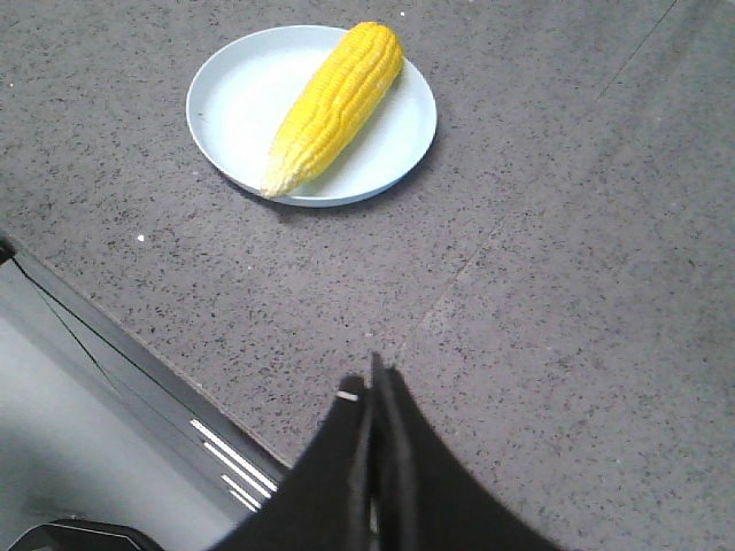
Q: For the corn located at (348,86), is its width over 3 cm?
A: Yes.
